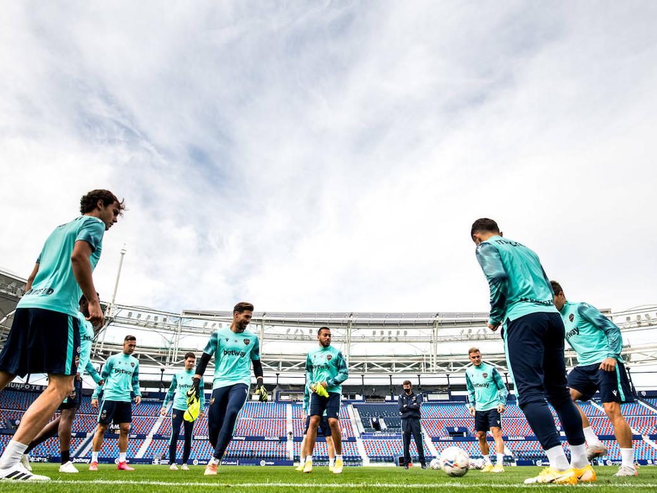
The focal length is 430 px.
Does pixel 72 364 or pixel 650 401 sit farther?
pixel 650 401

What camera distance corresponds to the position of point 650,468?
9.35 metres

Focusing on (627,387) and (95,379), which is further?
(95,379)

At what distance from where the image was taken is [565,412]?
158 inches

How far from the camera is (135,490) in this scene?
290 centimetres

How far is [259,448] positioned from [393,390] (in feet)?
53.2

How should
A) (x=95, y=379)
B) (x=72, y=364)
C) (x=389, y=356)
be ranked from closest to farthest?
(x=72, y=364) → (x=95, y=379) → (x=389, y=356)

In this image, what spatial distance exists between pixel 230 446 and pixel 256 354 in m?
25.3

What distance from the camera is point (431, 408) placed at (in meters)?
36.5

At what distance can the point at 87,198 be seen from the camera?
394 centimetres

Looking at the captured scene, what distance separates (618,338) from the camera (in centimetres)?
627

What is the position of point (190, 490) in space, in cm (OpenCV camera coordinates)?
(-98, 173, 297)

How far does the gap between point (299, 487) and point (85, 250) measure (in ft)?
8.43

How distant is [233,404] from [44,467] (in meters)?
5.65

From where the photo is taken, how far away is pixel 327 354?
8.51 m

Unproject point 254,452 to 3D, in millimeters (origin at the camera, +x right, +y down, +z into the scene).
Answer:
(-5178, 14260, 29207)

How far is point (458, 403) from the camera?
37798 mm

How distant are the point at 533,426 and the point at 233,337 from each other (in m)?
4.66

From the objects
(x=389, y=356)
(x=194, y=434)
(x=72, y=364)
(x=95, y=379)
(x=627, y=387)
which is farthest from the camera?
(x=389, y=356)

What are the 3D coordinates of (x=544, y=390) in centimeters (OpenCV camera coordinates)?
(196, 131, 399)

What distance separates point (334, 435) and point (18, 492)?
5.92m

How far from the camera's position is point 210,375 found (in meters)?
41.6

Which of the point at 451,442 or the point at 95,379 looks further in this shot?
the point at 451,442
